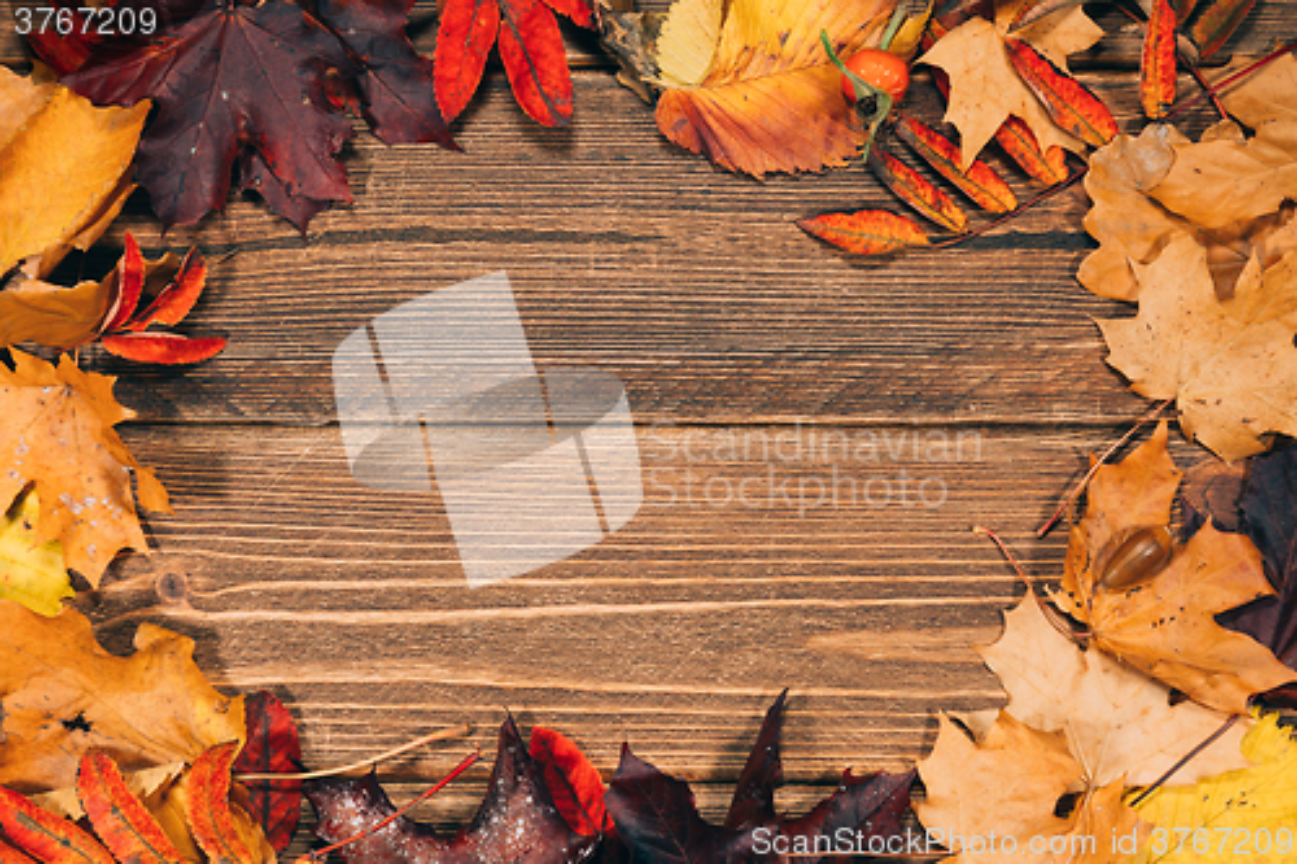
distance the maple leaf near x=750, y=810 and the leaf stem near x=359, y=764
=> Approx. 11.9cm
